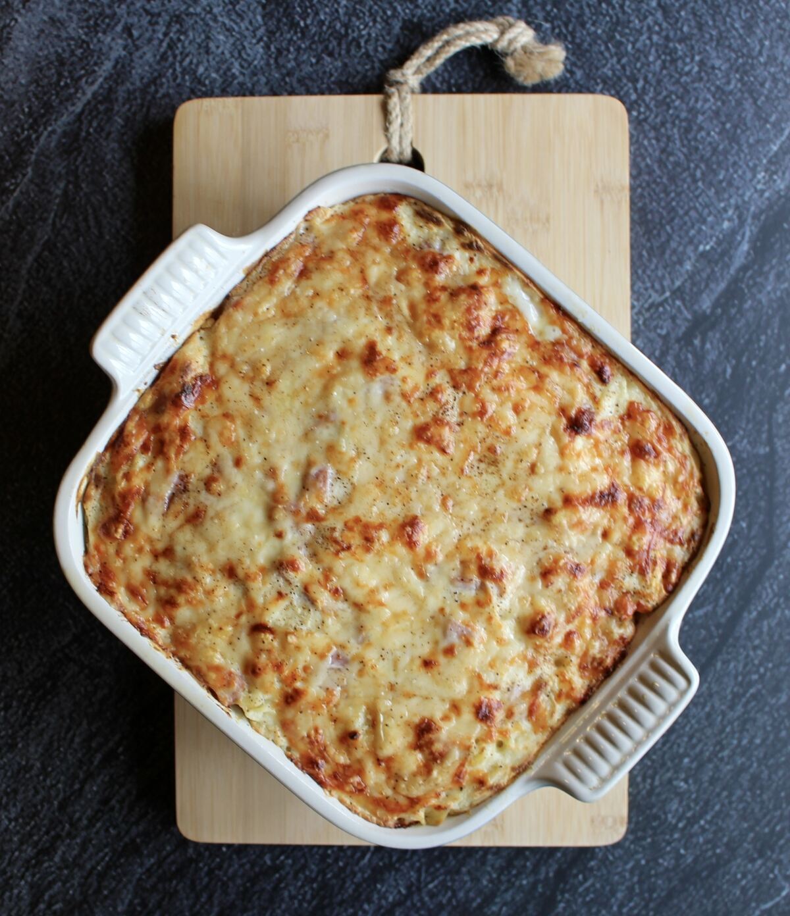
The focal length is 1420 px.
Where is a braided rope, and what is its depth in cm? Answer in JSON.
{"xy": [453, 41], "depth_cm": 66.2}
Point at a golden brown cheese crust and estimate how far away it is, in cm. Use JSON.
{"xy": [396, 511], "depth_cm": 58.4}
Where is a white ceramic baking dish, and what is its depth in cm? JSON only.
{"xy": [617, 695], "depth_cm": 58.9}
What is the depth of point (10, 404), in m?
0.675
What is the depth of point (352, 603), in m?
0.582
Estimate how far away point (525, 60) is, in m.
0.662
